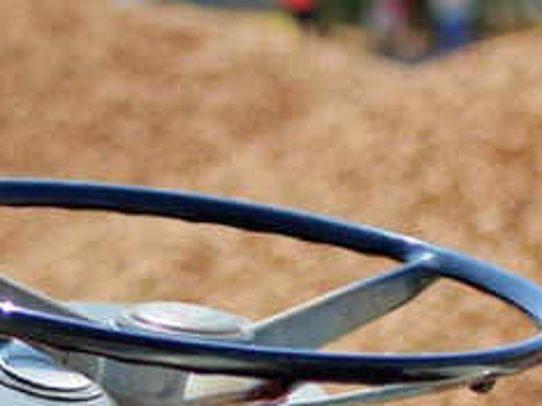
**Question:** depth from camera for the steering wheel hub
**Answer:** 1.60 meters.

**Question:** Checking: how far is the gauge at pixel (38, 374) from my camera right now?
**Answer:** That's 1.72 meters.

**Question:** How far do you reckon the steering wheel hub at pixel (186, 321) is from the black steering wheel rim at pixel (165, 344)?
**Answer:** Somewhere around 0.08 meters.

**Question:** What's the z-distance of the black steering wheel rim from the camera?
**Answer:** 1.52 meters from the camera.

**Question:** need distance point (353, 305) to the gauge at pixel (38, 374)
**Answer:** About 0.20 meters apart.

